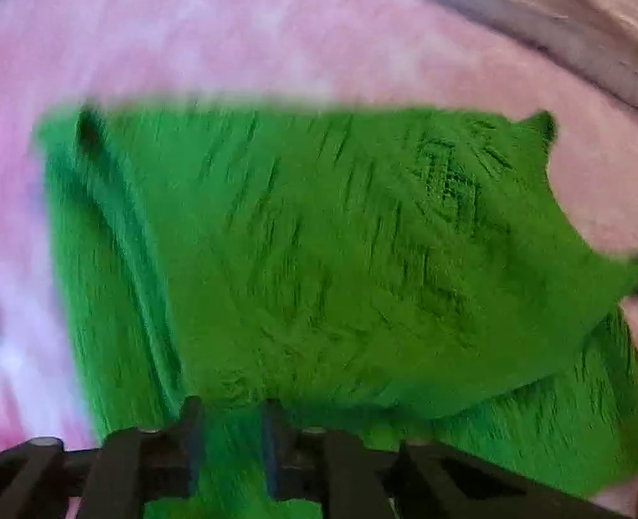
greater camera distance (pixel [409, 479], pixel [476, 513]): pixel [409, 479]
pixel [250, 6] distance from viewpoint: 45.5cm
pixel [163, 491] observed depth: 8.6cm
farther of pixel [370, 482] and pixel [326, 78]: pixel [326, 78]
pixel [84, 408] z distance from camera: 18.0cm
